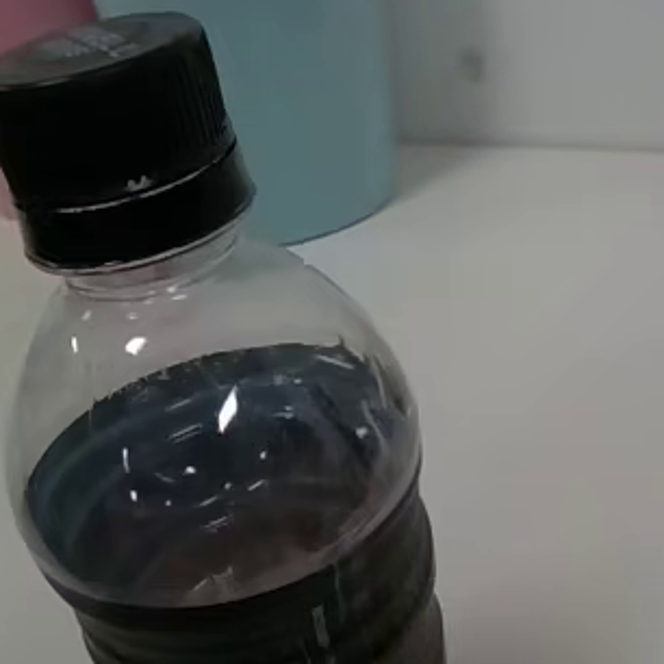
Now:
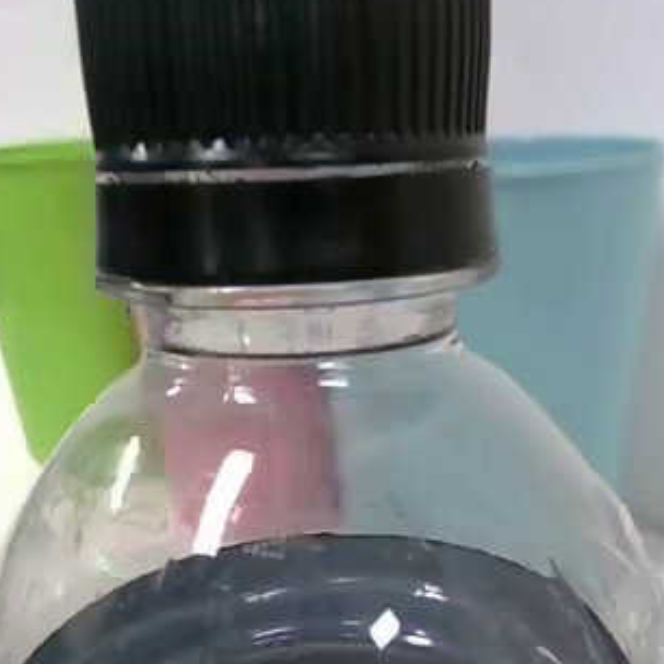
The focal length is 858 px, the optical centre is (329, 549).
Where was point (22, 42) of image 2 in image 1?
out of view
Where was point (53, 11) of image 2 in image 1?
out of view
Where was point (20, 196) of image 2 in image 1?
out of view
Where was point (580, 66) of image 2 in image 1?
out of view
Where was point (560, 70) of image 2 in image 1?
out of view
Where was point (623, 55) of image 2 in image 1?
out of view
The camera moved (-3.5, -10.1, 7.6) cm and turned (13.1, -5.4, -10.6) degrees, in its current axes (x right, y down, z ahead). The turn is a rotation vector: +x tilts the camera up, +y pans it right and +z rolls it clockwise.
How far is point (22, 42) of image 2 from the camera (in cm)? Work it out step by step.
Match in image 1: out of view, so can't triangulate
Depth ≈ 71.5 cm
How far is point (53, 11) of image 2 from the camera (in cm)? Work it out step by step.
Match in image 1: out of view, so can't triangulate
Depth ≈ 67.6 cm
